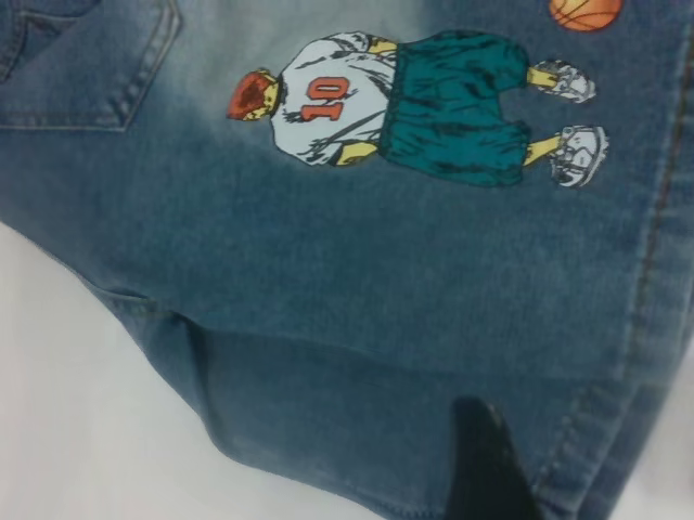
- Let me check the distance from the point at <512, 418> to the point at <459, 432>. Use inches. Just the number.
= 6.2
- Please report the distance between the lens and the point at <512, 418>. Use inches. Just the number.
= 10.2
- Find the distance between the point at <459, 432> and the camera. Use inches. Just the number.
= 4.4
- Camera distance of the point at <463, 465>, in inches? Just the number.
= 3.9
